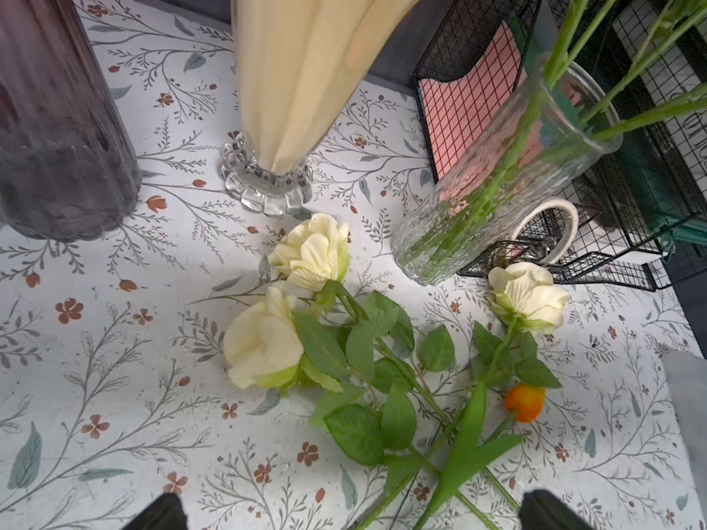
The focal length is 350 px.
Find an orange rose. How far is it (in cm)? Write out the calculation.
Pixel: (525, 398)
Edges: (519, 422), (528, 385)
Apparent size = √((528 - 519)² + (422 - 385)²) = 38 px
True size ≈ 3.5 cm
Depth = focal length · true size / apparent size = 350 · 3.5 / 38 = 32.2 cm
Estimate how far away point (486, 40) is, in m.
0.47
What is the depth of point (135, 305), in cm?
26.1
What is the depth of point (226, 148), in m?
0.33
